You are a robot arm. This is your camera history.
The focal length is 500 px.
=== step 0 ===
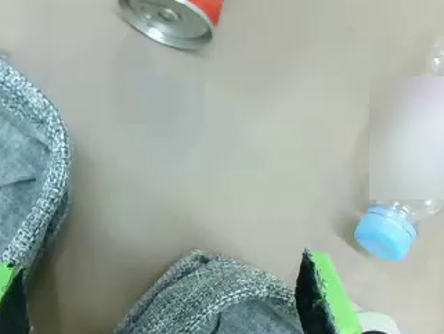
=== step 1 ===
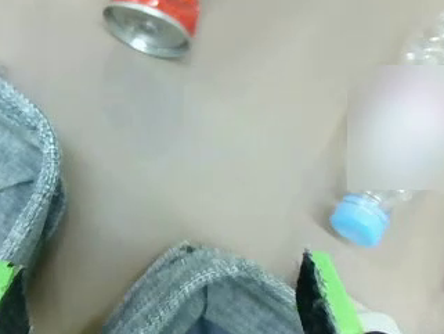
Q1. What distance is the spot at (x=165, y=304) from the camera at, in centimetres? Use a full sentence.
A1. Along the camera's viewing axis, the spot at (x=165, y=304) is 20.5 centimeters out.

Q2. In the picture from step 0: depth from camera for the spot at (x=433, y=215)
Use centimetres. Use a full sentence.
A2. Looking through the camera, the spot at (x=433, y=215) is about 31.4 centimeters away.

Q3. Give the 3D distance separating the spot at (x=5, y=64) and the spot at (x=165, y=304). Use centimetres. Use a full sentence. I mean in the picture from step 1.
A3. The vector from the spot at (x=5, y=64) to the spot at (x=165, y=304) has a length of 16.9 centimeters.

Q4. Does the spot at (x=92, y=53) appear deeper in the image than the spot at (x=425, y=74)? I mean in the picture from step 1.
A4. Nope

